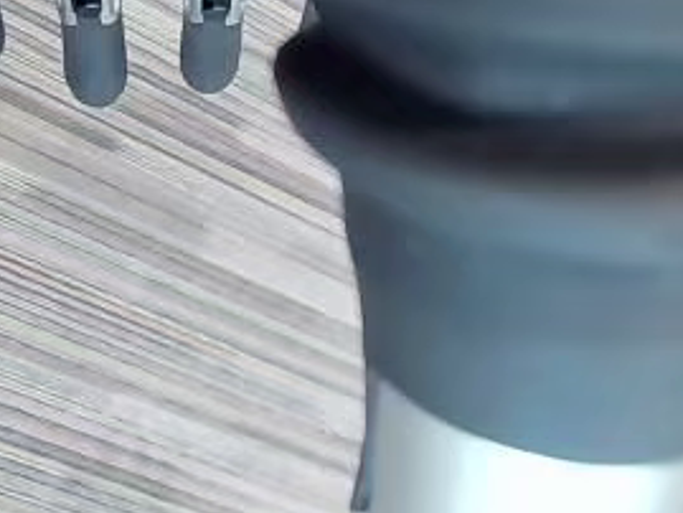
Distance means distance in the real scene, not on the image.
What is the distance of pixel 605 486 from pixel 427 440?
0.018 metres

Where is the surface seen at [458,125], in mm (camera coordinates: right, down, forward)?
(10, -12, 72)

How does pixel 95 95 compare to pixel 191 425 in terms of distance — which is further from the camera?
pixel 191 425

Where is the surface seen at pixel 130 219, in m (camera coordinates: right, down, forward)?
(-0.152, -0.026, 0.541)

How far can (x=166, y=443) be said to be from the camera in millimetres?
549

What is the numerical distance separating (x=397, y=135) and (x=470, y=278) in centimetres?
1.6

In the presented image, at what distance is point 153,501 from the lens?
1.782 ft

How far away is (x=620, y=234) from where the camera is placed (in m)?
0.071

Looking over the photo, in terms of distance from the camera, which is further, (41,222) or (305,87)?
(41,222)

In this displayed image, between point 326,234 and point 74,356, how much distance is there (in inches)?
8.48

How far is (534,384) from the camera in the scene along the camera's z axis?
0.085 meters

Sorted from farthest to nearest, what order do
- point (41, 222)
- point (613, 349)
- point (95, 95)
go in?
point (41, 222)
point (95, 95)
point (613, 349)

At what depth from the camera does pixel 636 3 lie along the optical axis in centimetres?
5.9

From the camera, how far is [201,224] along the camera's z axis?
1.858 ft

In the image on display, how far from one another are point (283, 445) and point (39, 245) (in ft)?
0.768

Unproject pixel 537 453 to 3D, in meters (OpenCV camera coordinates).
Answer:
(0.020, 0.020, 0.090)

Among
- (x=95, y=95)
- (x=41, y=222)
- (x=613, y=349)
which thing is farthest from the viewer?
(x=41, y=222)

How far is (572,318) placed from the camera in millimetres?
79

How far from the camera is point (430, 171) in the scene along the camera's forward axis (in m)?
0.073

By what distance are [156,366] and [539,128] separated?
0.508m

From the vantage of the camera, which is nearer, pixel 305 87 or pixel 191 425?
pixel 305 87

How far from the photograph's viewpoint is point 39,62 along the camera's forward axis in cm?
51.0

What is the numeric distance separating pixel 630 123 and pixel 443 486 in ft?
0.159
